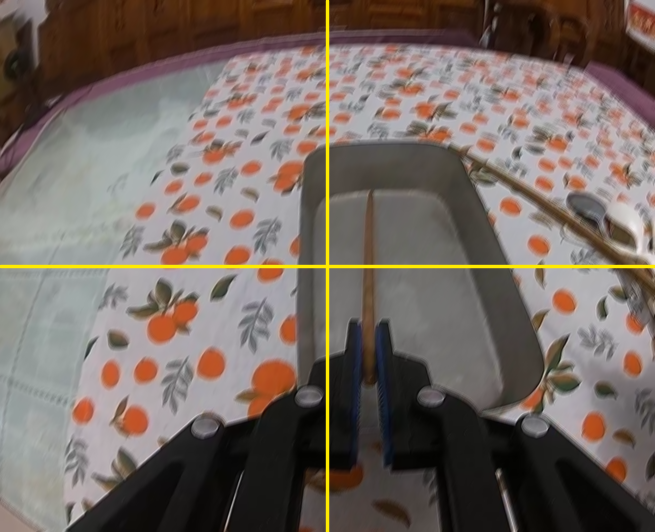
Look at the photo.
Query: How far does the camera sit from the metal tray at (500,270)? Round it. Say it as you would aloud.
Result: nineteen centimetres
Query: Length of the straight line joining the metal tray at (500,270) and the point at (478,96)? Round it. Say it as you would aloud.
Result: thirty-six centimetres
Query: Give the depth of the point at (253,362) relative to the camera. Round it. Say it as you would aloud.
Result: twenty-one centimetres
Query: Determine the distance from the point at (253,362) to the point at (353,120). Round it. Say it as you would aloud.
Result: thirty centimetres
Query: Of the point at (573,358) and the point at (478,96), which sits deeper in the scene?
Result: the point at (478,96)
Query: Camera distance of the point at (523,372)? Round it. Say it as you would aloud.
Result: sixteen centimetres
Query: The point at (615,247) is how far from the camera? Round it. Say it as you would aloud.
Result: twenty-two centimetres
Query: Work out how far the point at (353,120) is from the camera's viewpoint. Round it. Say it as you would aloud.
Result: thirty-eight centimetres
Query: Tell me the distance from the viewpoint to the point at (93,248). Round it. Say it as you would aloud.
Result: twenty-nine centimetres
